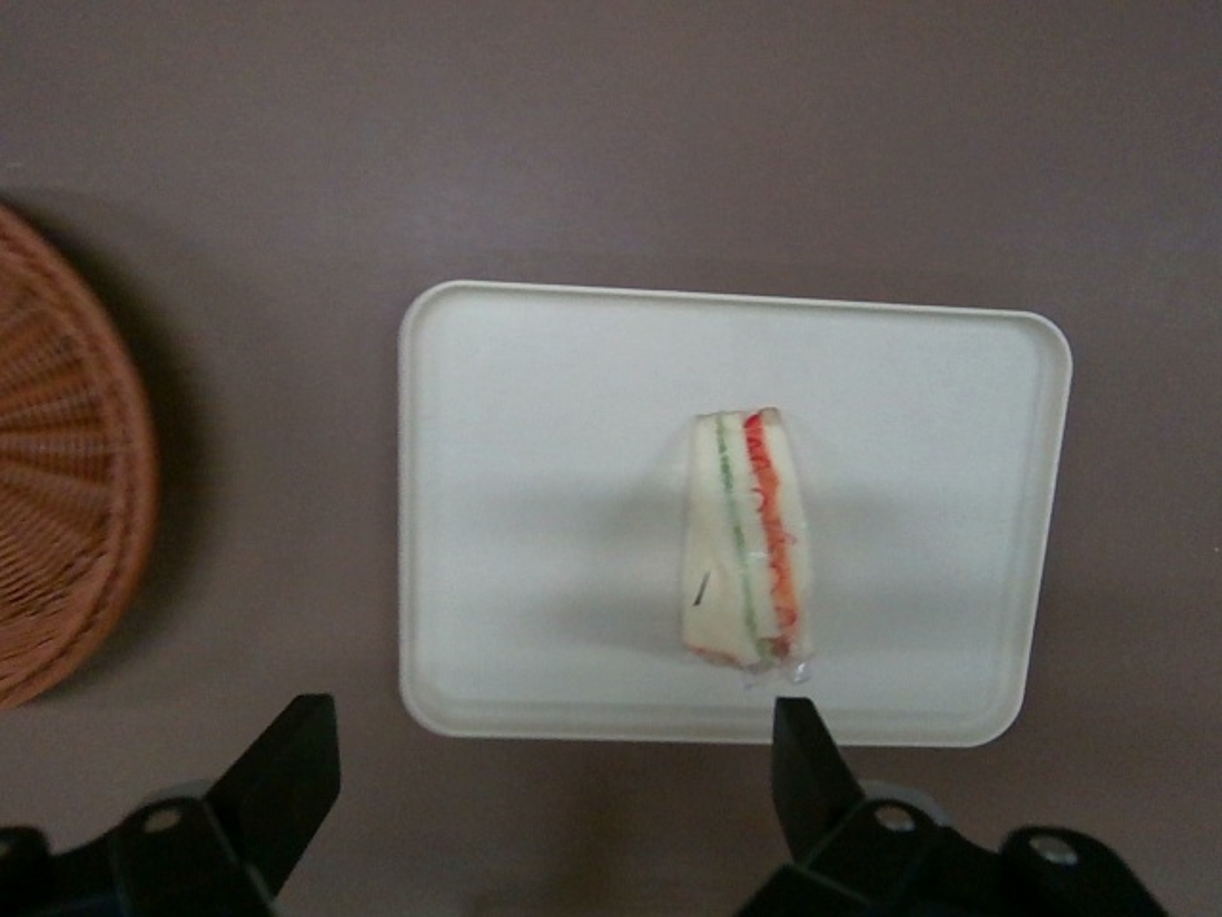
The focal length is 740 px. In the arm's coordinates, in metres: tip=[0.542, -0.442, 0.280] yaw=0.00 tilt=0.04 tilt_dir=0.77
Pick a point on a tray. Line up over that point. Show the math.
Tray: pixel (533, 478)
Where the gripper would land: (579, 495)
Gap right in the picture ≈ -0.026 m
Gap up in the picture ≈ 0.010 m
Picture right, in the arm's axes = (cos(yaw), sin(yaw)) = (cos(0.00), sin(0.00)) = (1.000, 0.000)
Picture up, in the arm's axes = (-sin(yaw), cos(yaw)) = (0.000, 1.000)
Move = gap right * picture right + gap up * picture up = -0.026 * (1.000, 0.000) + 0.010 * (0.000, 1.000) = (-0.026, 0.010) m
Target = tip + move = (0.542, -0.442) + (-0.026, 0.010) = (0.516, -0.432) m
Length of the move = sqrt((-0.026)^2 + 0.010^2) = 0.028 m
Lined up already (within 0.02 m)? 0.028 >= 0.02, so no
